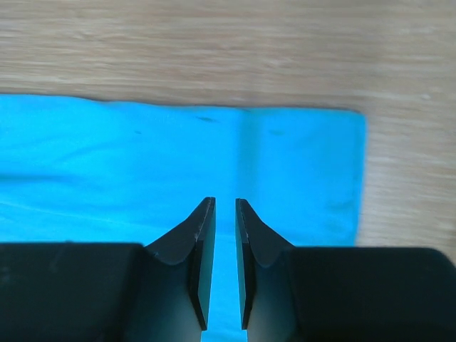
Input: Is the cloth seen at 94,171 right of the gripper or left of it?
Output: left
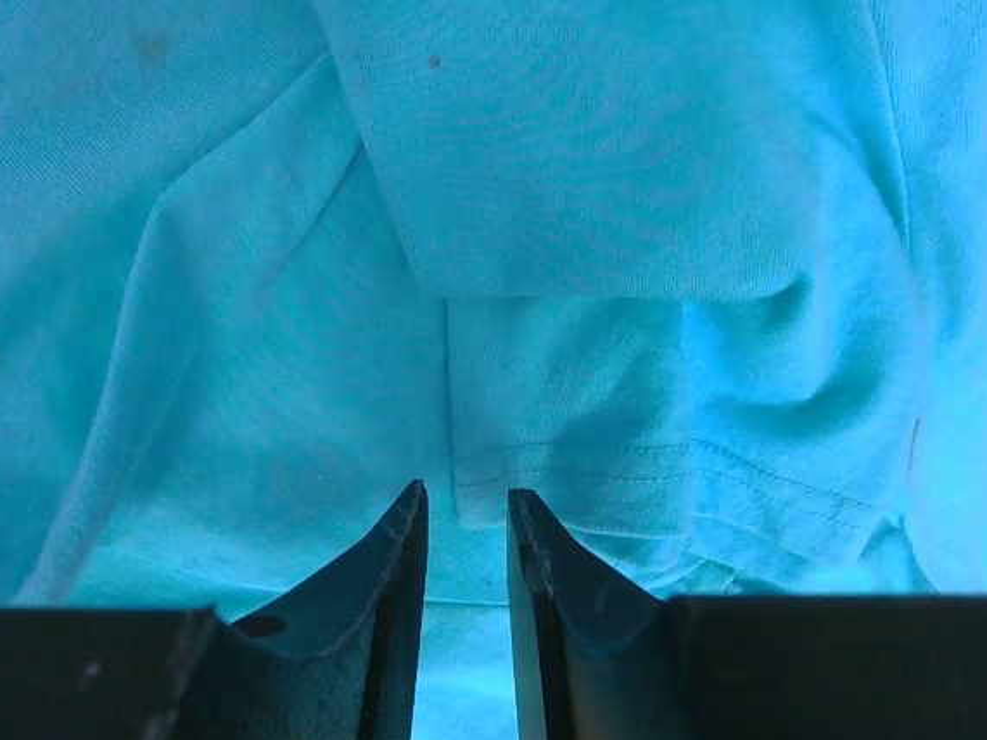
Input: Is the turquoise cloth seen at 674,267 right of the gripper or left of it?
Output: right
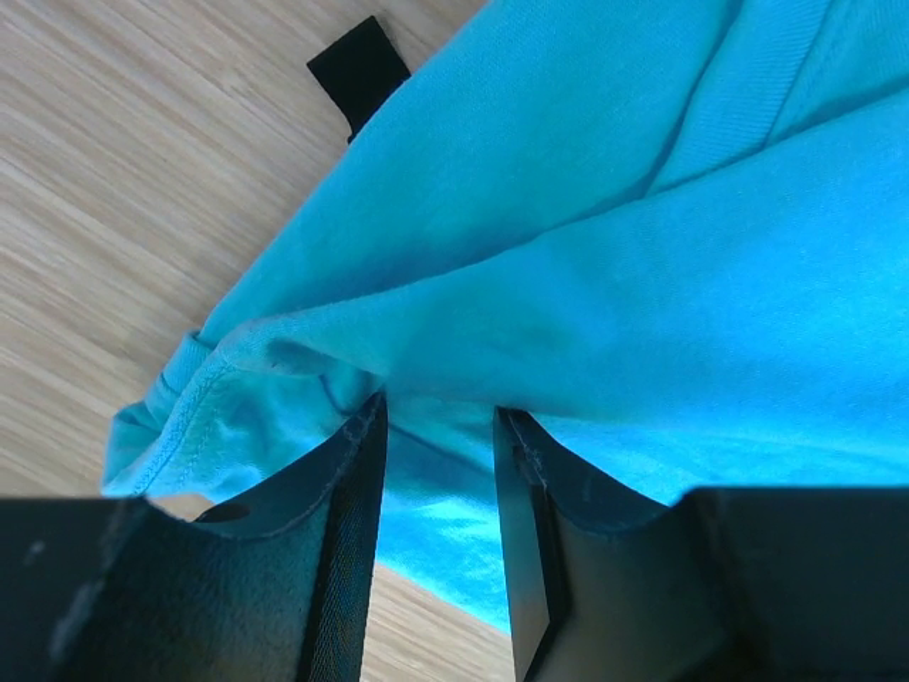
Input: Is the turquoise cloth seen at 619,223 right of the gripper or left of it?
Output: right
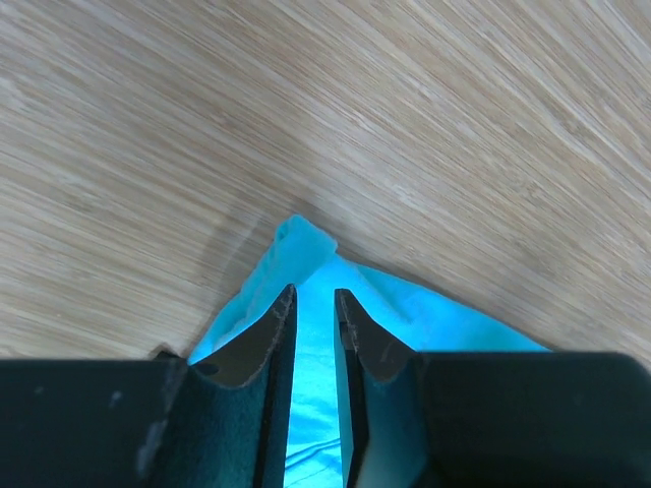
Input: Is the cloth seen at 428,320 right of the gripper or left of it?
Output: right
